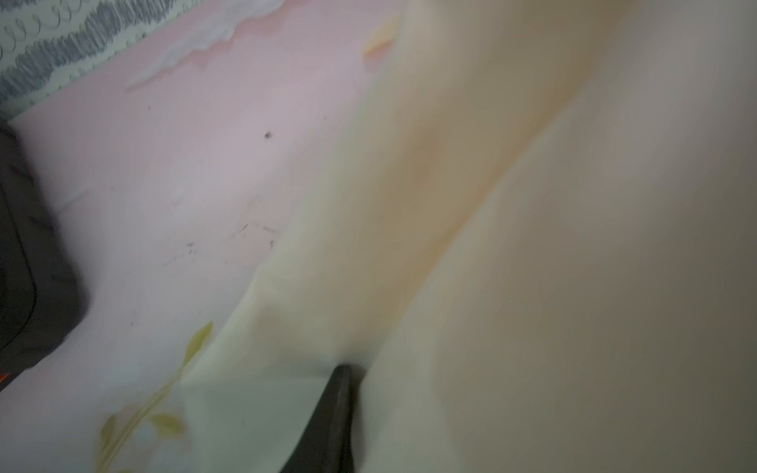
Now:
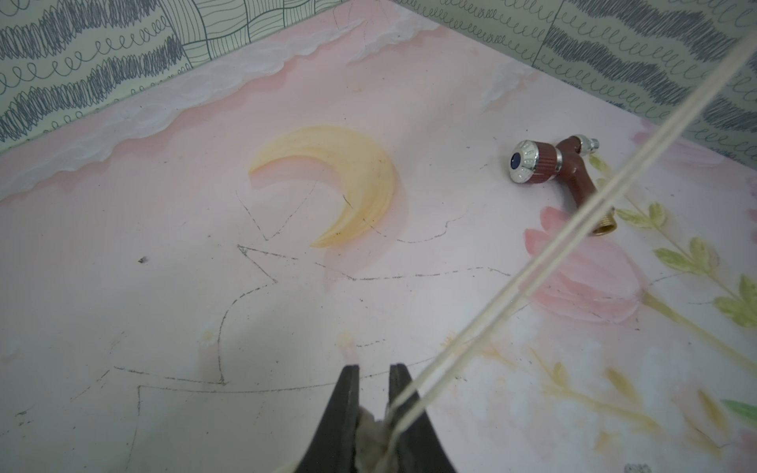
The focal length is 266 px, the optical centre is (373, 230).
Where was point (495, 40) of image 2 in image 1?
out of view
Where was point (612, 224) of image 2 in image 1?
out of view
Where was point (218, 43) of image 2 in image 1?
out of view
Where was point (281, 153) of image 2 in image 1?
[397, 32]
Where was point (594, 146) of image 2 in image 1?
out of view
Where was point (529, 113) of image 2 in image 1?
out of view
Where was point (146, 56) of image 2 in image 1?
out of view
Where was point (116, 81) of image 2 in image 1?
out of view
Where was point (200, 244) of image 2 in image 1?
[317, 124]
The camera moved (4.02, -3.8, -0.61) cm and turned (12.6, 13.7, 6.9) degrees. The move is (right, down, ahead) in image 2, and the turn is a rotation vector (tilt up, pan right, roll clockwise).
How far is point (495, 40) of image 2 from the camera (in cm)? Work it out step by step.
Same point in image 1: out of view, so can't triangulate
Estimated depth: about 47.6 cm
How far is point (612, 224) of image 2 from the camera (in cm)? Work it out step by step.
Same point in image 1: out of view, so can't triangulate
Estimated depth: about 23.1 cm
